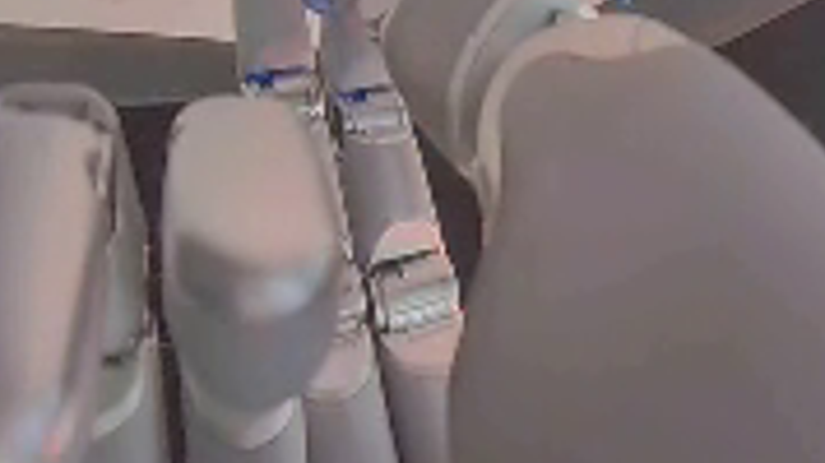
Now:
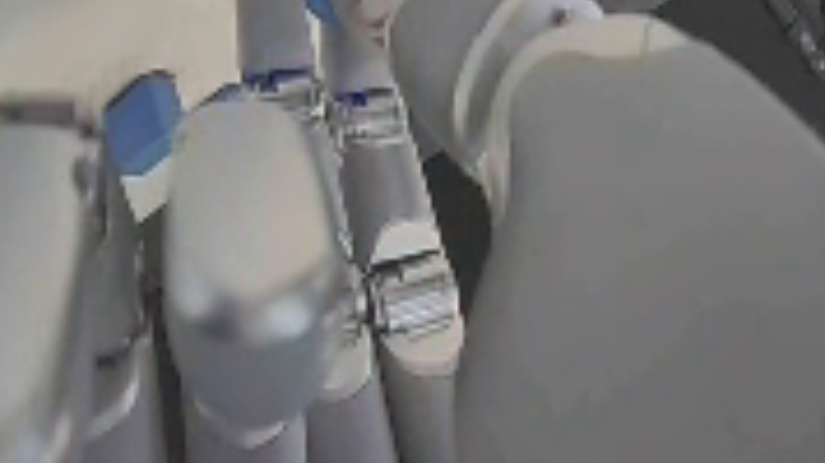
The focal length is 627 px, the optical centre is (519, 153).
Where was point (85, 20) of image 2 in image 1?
out of view
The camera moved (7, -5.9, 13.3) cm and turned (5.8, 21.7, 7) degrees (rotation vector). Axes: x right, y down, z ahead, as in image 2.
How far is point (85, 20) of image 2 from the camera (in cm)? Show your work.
Same point in image 1: out of view, so can't triangulate
Depth ≈ 12.7 cm
